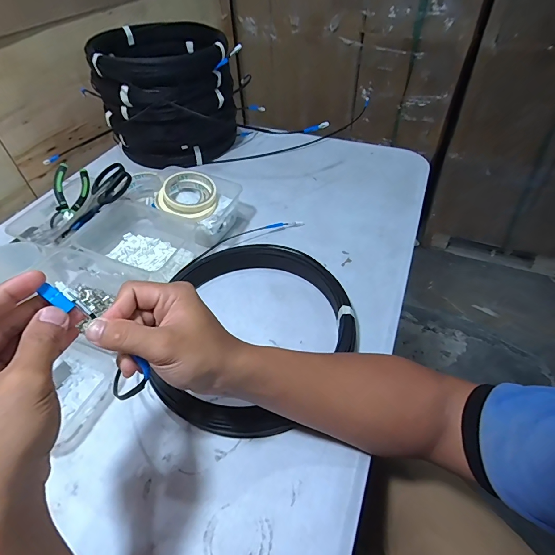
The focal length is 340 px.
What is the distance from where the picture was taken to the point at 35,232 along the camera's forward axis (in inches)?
22.92

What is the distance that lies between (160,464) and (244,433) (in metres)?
0.098

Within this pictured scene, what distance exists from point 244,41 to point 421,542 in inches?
61.40

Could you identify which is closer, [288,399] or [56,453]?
[288,399]

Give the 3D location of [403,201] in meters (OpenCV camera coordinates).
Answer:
(0.241, -0.146, 0.653)

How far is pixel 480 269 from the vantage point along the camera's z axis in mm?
1477

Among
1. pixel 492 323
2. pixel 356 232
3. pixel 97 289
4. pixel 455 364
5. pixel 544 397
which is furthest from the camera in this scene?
pixel 492 323

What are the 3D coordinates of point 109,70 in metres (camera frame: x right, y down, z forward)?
(-0.307, -0.379, 0.625)

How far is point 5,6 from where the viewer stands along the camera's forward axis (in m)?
0.661

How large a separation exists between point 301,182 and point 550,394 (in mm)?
566

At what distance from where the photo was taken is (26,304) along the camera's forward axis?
0.793 ft

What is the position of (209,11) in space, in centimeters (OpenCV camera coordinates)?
(-24.5, -95.3, 122.3)

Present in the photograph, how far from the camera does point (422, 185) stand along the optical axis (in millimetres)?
697

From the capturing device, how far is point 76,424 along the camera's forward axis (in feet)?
1.353

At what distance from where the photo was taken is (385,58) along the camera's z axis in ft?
3.694

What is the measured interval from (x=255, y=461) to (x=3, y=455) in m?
0.252

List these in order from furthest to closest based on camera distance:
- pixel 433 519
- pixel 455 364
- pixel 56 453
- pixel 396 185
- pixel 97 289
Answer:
1. pixel 455 364
2. pixel 396 185
3. pixel 97 289
4. pixel 433 519
5. pixel 56 453

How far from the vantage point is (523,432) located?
0.281 m

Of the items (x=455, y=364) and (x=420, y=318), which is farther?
(x=420, y=318)

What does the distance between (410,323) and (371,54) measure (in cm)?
96.4

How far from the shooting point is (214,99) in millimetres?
710

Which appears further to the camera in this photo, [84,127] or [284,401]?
[84,127]

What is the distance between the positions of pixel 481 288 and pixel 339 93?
3.126 ft
